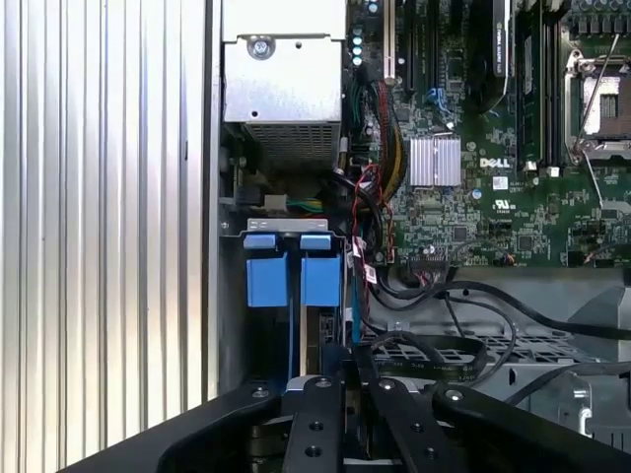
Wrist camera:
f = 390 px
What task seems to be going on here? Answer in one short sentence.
A gripper seems to be working on the inside of an opened computer, perhaps to take out or fit a part.
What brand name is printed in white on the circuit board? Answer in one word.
DELL
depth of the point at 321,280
The distance between the lens and the point at 321,280 is 21.3 centimeters.
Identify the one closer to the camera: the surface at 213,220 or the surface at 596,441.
For the surface at 213,220 versus the surface at 596,441, closer to the camera is the surface at 596,441.
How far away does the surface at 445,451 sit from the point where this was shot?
The distance between the lens and the surface at 445,451 is 7.7 centimeters.
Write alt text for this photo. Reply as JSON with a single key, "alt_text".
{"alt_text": "Top-down view of a black gripper over an open computer case with a green circuit board, cables and blue plastic parts, next to a ridged metallic surface."}
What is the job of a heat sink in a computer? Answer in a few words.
Drawing heat away from components
